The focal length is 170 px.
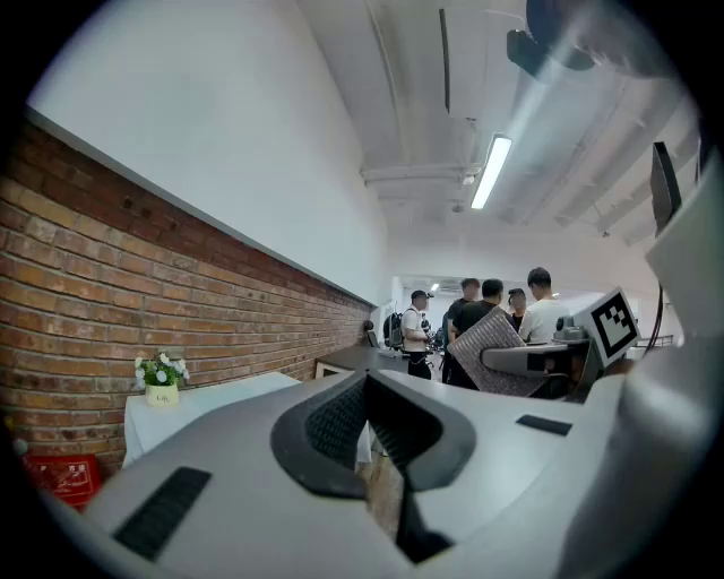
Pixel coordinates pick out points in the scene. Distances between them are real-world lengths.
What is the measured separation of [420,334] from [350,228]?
53.58 inches

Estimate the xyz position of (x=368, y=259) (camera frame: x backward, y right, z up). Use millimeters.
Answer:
(-2214, 80, 377)

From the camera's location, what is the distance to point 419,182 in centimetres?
176.0

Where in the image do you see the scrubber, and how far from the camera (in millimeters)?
(475, 353), 188 millimeters

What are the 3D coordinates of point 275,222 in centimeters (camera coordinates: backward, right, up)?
(-73.3, -41.0, 31.4)

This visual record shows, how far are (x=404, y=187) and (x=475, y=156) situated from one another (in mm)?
1008

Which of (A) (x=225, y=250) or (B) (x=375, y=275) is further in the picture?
(B) (x=375, y=275)

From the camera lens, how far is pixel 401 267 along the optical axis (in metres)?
3.243

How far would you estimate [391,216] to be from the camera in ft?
9.946

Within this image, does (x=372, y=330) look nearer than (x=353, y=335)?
No

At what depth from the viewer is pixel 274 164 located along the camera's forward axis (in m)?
0.650

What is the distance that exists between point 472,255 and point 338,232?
107.30 inches

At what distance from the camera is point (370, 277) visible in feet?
7.800

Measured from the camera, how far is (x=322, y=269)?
1.198 metres

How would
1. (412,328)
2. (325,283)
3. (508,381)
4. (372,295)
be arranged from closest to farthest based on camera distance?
1. (508,381)
2. (325,283)
3. (412,328)
4. (372,295)

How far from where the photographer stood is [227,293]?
665 millimetres

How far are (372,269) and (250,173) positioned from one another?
78.90 inches

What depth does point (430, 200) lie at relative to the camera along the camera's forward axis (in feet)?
7.560
